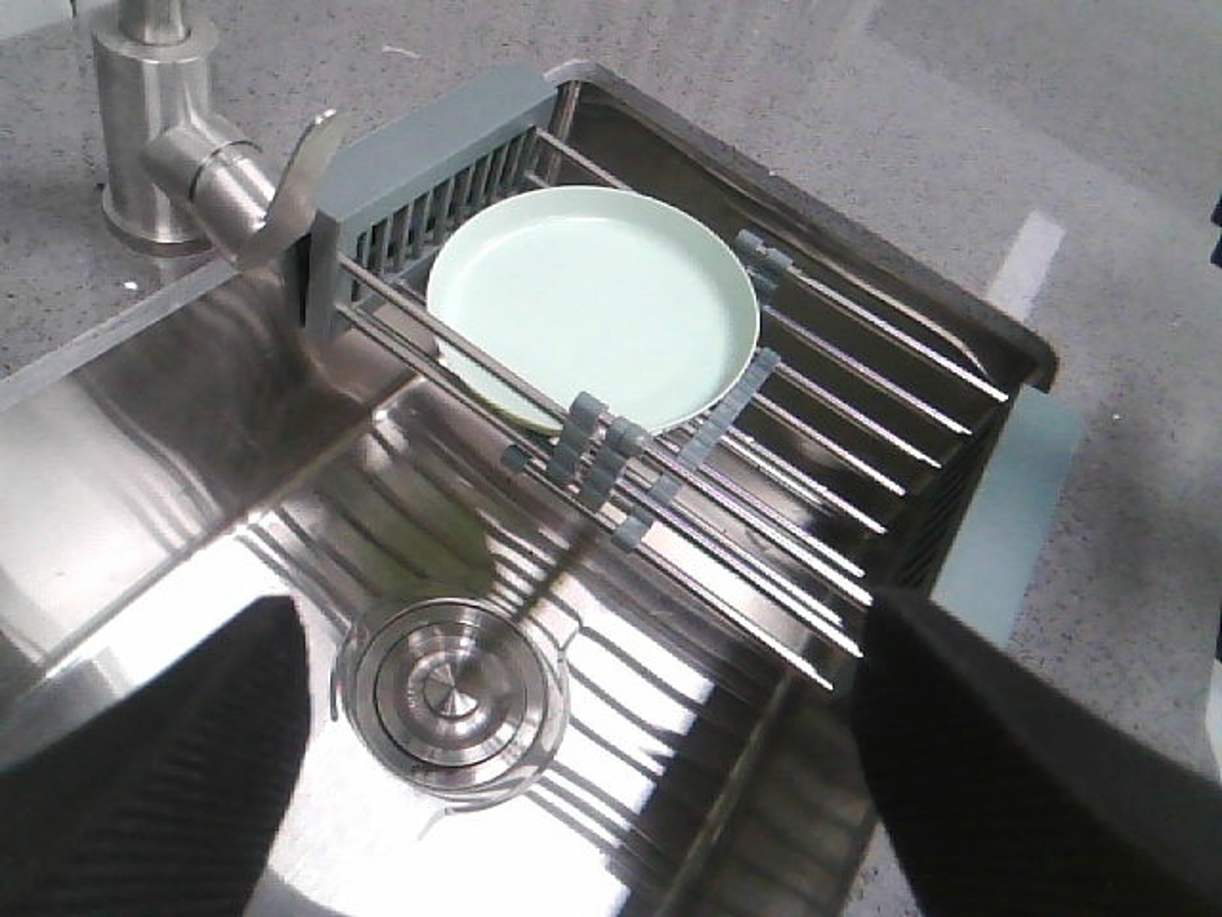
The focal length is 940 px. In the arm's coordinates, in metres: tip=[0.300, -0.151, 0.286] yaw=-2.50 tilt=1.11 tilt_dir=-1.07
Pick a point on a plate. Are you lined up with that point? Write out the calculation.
Plate: at (604, 295)
Going straight down, the gripper lands: below the image
Offset right in the image: about 0.090 m
Offset up in the image: about 0.359 m
Image right, in the arm's axes = (cos(yaw), sin(yaw)) = (cos(-2.50), sin(-2.50)) = (-0.801, -0.598)
Image up, in the arm's axes = (-sin(yaw), cos(yaw)) = (0.598, -0.801)
Move = offset right * image right + offset up * image up = 0.090 * (-0.801, -0.598) + 0.359 * (0.598, -0.801) = (0.143, -0.341) m
New position = tip + move = (0.300, -0.151) + (0.143, -0.341) = (0.443, -0.492) m
Distance to move = sqrt(0.143^2 + (-0.341)^2) = 0.370 m
Lined up (within 0.02 m)? 0.370 >= 0.02, so no
